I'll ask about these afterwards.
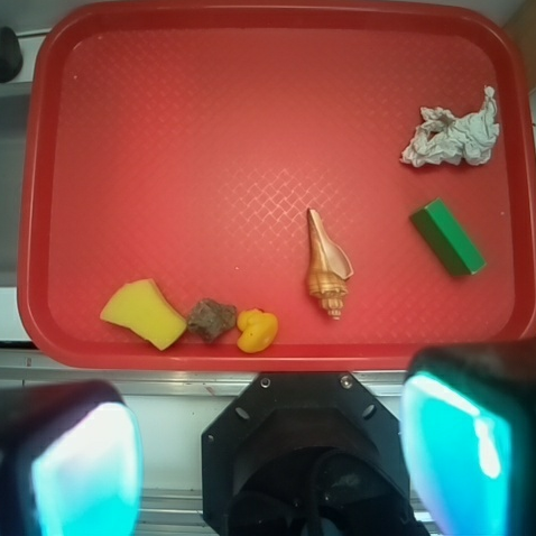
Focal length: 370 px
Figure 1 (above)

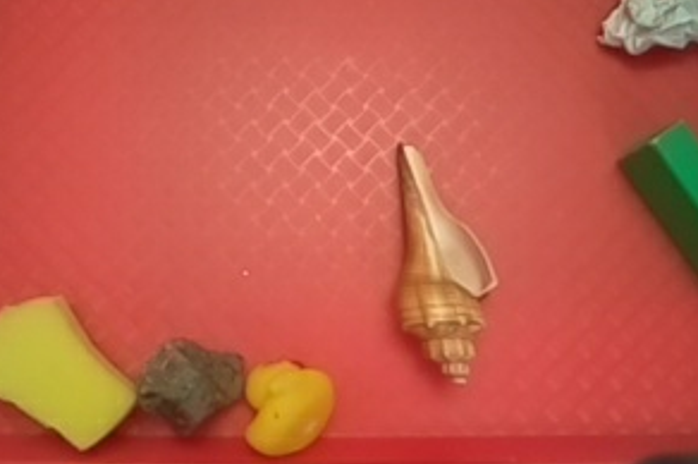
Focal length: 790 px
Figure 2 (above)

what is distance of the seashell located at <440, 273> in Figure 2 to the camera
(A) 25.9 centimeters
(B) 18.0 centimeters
A
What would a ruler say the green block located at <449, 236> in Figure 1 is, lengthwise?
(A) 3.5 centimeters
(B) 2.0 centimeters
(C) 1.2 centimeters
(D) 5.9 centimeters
D
